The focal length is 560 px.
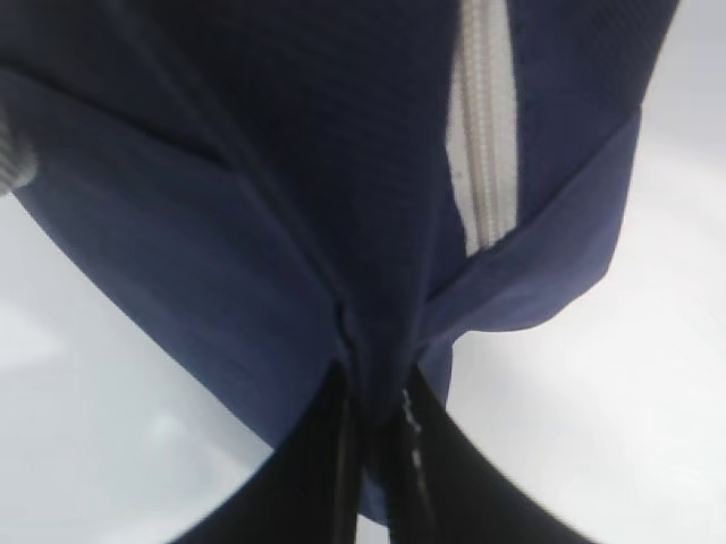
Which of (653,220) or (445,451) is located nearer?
(445,451)

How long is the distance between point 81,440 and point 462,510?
0.683ft

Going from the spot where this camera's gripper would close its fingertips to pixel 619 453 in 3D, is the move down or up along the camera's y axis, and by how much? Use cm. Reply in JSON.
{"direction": "down", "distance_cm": 4.7}

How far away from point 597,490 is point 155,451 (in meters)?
0.18

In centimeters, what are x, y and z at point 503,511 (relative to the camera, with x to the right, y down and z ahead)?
(1.7, 3.1, 6.7)

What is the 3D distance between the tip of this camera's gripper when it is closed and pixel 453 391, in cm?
12.6

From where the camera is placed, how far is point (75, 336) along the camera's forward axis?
0.24m

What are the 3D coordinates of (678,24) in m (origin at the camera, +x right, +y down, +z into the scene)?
(0.178, -0.129, 0.317)

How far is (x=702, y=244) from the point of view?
10.59 inches

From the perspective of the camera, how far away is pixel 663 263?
0.26 m

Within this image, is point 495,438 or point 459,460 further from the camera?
point 495,438

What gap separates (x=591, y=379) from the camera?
243 millimetres

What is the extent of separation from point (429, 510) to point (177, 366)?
19.4 centimetres

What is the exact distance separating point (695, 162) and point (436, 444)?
26.8 centimetres

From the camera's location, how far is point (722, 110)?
11.74 inches

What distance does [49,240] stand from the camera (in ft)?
0.84

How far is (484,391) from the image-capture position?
9.41 inches

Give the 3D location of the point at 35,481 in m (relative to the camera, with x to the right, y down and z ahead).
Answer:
(-0.128, 0.089, 0.220)

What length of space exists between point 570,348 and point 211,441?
158 mm

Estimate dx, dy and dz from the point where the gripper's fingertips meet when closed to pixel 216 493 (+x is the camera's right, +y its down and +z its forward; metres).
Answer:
(-0.061, 0.059, 0.101)

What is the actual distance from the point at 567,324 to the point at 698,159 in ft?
0.39

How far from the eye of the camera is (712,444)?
23.4 cm

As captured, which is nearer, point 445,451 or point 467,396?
point 445,451

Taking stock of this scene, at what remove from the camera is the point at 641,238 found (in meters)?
0.27

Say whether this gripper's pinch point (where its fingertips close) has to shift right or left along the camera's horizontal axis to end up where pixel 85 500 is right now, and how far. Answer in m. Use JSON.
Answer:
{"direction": "left", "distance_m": 0.110}
